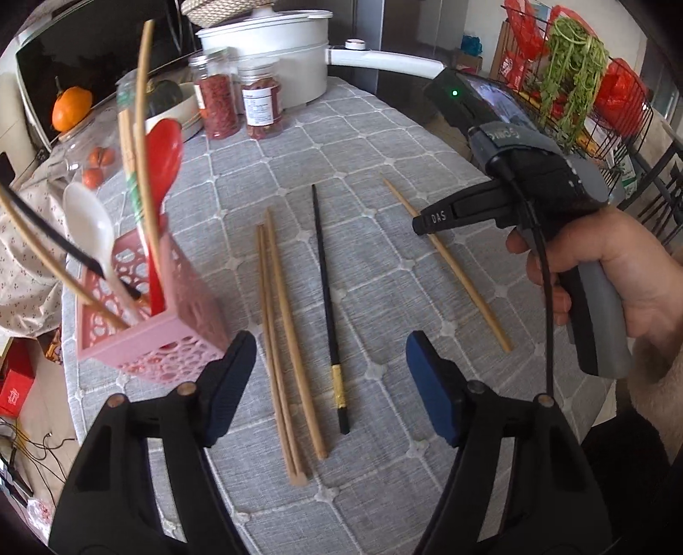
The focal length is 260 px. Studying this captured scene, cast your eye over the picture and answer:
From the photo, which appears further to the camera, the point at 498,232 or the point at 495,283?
the point at 498,232

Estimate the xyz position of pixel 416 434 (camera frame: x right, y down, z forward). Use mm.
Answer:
(62, 119, 154)

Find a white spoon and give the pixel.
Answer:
(87, 222)

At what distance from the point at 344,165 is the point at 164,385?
30.6cm

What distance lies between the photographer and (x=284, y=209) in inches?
10.58

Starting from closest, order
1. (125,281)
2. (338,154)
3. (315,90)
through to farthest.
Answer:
(125,281)
(338,154)
(315,90)

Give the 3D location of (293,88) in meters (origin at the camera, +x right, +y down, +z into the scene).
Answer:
(-0.057, -0.287, 0.345)

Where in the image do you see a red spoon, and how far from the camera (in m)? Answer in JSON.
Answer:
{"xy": [164, 158], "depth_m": 0.114}

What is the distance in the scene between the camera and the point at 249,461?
0.144 metres

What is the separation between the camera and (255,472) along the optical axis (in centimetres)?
13.9

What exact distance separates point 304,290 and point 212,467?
0.165m

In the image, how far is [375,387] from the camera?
6.89 inches

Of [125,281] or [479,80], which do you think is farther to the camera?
[125,281]

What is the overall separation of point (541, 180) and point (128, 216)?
0.405 meters

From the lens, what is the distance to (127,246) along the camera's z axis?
0.434 feet

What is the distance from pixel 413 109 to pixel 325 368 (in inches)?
34.67

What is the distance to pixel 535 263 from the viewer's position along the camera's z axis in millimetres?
125

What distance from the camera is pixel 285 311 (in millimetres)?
204

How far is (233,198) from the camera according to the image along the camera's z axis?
0.278 meters
